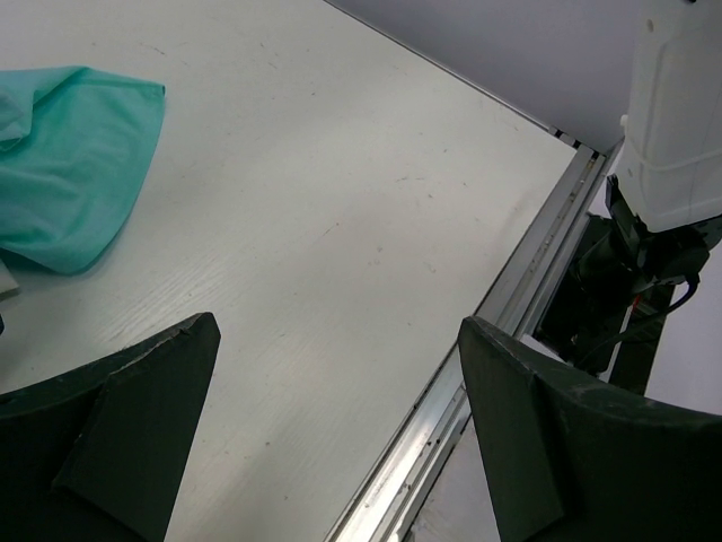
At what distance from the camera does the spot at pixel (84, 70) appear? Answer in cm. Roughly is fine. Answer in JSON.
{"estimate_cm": 46}
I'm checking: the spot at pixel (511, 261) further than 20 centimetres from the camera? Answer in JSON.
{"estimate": true}
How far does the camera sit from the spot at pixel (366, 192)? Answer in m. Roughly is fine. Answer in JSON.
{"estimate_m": 0.47}
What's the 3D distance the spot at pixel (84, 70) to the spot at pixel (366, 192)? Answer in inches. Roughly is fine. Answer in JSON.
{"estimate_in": 13}
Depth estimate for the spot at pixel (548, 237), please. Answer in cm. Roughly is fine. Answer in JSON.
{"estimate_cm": 49}
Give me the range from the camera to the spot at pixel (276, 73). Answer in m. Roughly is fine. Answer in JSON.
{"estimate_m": 0.55}
